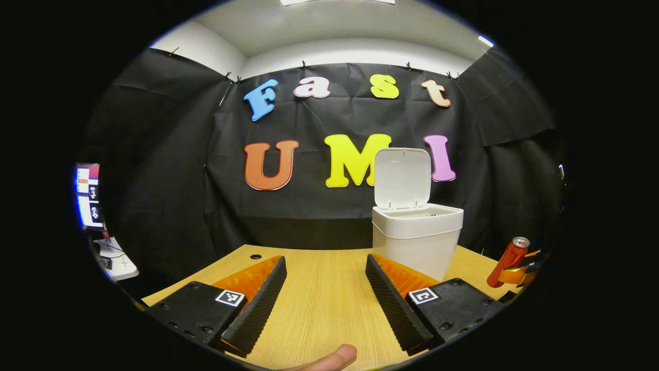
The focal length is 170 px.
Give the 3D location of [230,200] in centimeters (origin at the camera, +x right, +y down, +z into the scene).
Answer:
(-47.3, 5.9, 71.3)

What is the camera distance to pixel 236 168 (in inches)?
29.13

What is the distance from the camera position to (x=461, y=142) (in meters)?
0.679

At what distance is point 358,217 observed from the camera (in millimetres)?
717

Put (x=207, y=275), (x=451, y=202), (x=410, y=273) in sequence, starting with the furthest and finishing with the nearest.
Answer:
(x=451, y=202), (x=207, y=275), (x=410, y=273)

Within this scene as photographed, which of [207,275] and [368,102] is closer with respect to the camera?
[207,275]

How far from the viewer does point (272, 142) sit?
76.1 cm

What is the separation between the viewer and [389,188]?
1.430 feet

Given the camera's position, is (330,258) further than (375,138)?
No

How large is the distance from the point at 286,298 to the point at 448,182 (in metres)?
0.939

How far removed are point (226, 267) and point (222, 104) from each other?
3.415ft

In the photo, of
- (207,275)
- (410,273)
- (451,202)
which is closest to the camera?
(410,273)

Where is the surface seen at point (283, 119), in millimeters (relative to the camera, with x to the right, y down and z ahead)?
(-226, -417, 776)

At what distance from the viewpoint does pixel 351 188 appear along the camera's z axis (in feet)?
2.436

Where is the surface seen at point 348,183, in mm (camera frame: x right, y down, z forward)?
(100, -31, 746)

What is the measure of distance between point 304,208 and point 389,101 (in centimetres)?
81.5

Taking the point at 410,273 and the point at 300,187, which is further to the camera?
the point at 300,187

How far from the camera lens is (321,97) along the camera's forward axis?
2.557 feet

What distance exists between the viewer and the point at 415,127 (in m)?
0.764

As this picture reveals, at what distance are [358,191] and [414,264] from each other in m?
0.502

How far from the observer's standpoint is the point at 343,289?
1.267ft

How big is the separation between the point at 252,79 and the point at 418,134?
1.130 m

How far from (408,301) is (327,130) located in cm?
81.2
